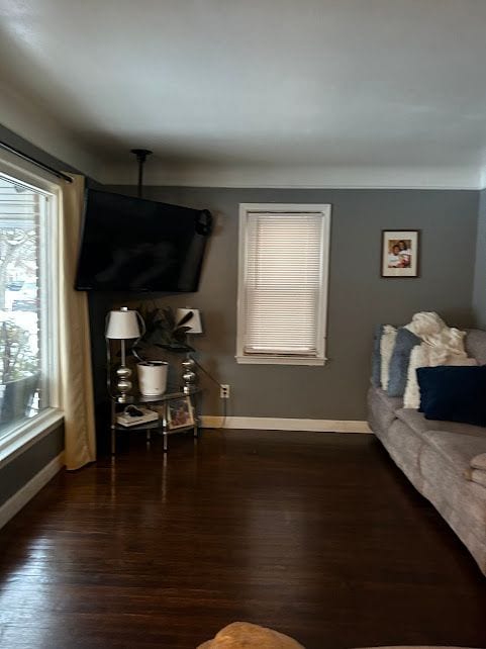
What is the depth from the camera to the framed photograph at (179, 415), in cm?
391.0
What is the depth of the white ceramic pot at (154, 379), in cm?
372.7
